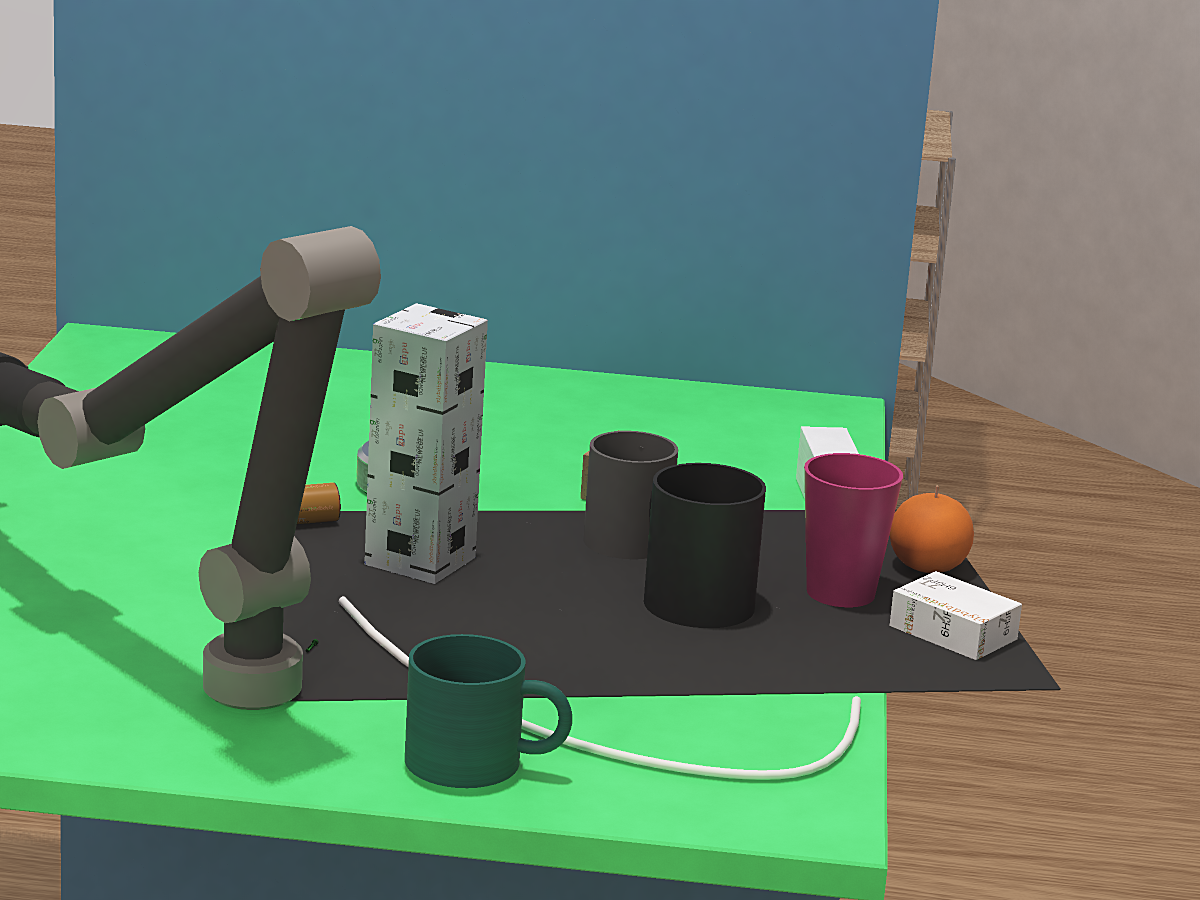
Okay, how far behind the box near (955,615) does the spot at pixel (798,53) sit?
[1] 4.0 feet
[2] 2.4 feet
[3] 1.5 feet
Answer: 3
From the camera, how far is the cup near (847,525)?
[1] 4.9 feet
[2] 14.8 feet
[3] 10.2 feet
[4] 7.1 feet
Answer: 4
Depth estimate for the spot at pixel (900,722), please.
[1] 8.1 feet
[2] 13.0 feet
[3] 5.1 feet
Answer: 2
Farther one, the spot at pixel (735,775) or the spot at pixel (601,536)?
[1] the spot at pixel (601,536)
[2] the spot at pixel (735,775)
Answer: 1
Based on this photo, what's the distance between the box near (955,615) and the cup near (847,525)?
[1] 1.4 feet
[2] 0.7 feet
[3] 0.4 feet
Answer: 3
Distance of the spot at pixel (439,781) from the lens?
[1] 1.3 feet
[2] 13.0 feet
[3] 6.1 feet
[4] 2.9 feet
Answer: 3
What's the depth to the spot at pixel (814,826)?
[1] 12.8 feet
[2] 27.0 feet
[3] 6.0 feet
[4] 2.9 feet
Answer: 3
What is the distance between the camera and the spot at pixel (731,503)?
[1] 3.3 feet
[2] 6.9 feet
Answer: 2
